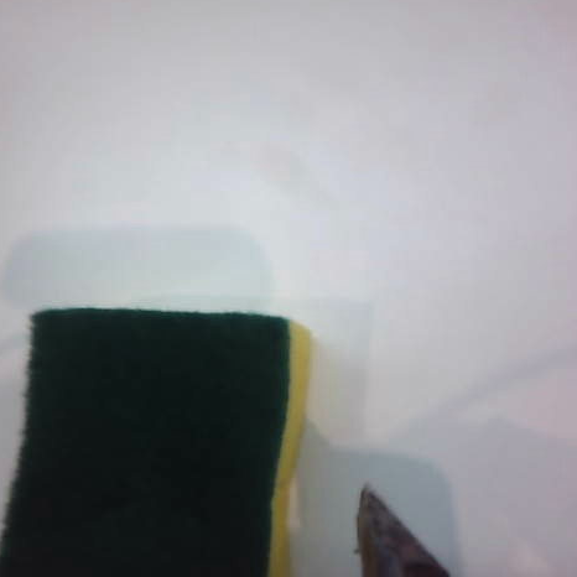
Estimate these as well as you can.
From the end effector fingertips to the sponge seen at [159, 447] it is 3.7 cm.
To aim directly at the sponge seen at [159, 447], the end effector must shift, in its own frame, down.
